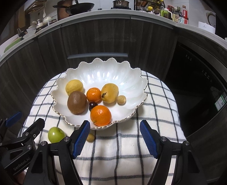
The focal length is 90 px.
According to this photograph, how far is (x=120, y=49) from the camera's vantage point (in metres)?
0.654

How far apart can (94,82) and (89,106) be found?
126 millimetres

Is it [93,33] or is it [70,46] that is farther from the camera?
[70,46]

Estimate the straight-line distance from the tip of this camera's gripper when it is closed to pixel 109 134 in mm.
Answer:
97

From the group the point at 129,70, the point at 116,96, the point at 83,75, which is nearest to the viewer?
the point at 116,96

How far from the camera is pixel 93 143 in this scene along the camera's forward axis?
190mm

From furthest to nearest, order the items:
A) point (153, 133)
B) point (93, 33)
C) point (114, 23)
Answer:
point (93, 33) > point (114, 23) > point (153, 133)

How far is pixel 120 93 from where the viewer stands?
291mm

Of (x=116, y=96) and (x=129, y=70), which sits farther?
(x=129, y=70)

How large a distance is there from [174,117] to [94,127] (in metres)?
0.244

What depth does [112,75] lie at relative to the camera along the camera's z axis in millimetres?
338

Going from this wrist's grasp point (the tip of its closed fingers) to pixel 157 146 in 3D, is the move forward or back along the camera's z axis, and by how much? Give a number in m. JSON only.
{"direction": "back", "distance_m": 0.065}

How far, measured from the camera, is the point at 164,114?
0.241m

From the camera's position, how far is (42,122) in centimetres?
10.5

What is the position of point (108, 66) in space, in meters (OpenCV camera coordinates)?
(-0.025, -0.125, 0.337)

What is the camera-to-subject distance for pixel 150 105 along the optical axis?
0.873ft

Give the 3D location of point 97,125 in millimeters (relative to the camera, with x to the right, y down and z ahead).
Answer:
(-36, 58, 178)

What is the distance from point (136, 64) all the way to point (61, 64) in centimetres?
78.3

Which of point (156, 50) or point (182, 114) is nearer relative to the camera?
point (182, 114)

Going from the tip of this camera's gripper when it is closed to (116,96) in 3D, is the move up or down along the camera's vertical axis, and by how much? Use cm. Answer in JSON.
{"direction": "up", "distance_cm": 4.2}

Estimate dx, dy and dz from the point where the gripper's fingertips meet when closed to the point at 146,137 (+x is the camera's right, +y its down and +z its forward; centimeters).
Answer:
(3.5, 1.0, -4.0)

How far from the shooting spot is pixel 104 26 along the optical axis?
50.7 cm

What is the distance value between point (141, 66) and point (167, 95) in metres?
0.544

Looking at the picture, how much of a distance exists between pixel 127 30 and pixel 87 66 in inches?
18.94

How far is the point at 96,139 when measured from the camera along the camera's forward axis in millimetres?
198

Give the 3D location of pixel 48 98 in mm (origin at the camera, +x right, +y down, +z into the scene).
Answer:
(-269, 2, 282)

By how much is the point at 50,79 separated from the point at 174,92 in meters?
1.429
